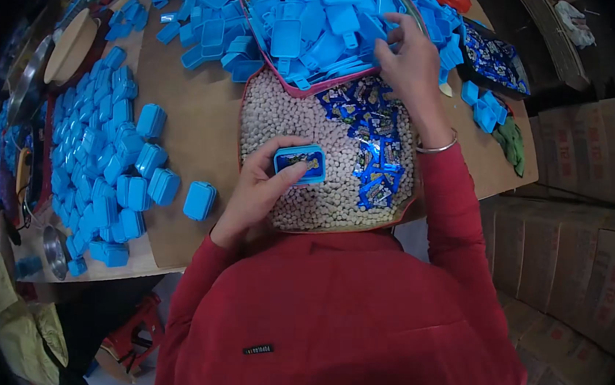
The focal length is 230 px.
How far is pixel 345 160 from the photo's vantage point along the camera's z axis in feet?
1.184

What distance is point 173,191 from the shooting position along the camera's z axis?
0.352 meters

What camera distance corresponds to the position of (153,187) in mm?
329

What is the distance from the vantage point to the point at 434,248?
30.7 centimetres

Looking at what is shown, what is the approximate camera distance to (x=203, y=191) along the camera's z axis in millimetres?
330

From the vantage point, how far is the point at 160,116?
340 mm

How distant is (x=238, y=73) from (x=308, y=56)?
0.160m

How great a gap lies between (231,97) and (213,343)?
0.383m

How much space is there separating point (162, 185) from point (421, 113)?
0.402 metres

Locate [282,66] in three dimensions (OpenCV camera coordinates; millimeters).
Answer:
(-34, -165, 262)

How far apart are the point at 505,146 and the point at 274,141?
0.575 m

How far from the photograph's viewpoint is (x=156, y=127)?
33.7 cm

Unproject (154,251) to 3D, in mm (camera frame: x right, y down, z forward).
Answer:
(-316, 115, 374)

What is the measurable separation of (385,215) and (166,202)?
0.381 meters

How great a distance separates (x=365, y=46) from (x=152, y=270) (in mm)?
571

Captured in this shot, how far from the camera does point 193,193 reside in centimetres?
32.8

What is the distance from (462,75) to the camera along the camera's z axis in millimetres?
406

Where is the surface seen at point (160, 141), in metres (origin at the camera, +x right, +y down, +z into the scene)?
(-0.293, -0.105, 0.371)
